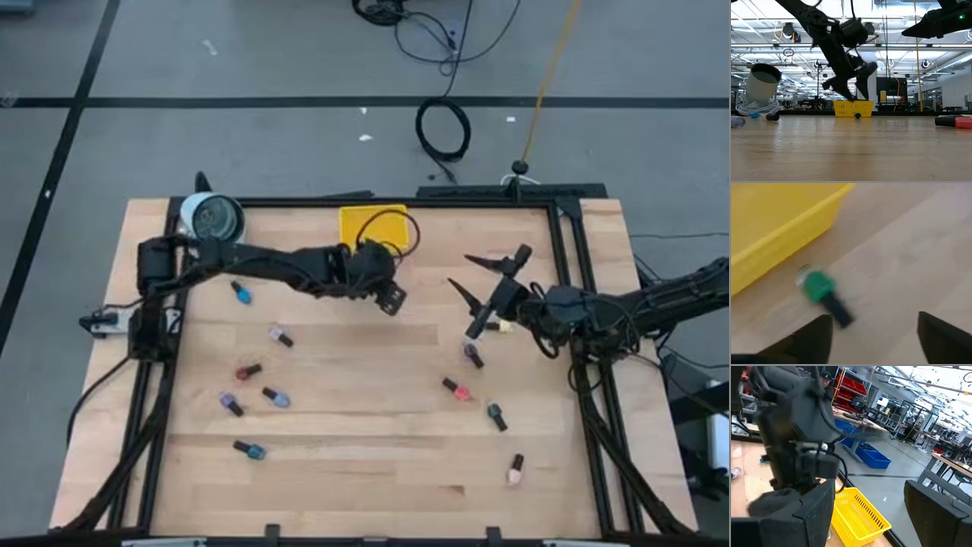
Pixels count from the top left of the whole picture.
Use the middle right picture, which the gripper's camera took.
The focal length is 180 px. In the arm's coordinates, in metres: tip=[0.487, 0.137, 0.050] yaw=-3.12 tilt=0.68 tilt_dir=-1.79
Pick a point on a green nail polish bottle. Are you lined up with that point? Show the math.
Green nail polish bottle: at (819, 290)
Spot straight below the gripper: (857, 326)
Gap right in the image ≈ -0.034 m
Gap up in the image ≈ 0.027 m
Image right, in the arm's axes = (cos(yaw), sin(yaw)) = (cos(-3.12), sin(-3.12)) = (-1.000, -0.022)
Image up, in the arm's axes = (-sin(yaw), cos(yaw)) = (0.022, -1.000)
Move = gap right × image right + gap up × image up = -0.034 × (-1.000, -0.022) + 0.027 × (0.022, -1.000) = (0.035, -0.026) m
New position = tip + move = (0.487, 0.137) + (0.035, -0.026) = (0.522, 0.111) m
Distance to move = √(0.035² + (-0.026)²) = 0.044 m
Lined up (within 0.02 m)? 0.044 ≥ 0.02, so no
